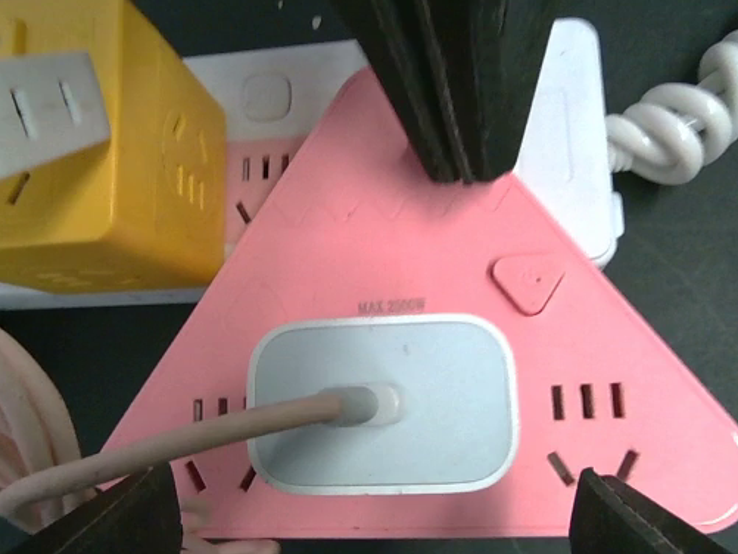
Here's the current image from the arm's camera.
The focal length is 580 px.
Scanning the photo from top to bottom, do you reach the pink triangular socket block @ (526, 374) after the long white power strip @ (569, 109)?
Yes
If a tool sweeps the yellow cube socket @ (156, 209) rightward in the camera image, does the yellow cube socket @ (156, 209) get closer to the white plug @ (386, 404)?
Yes
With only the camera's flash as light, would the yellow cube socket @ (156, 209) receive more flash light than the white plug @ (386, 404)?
No
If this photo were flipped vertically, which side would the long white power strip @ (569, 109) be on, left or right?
Right
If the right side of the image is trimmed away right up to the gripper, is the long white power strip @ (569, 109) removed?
Yes
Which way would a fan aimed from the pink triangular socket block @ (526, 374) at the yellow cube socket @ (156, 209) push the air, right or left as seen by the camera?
Left
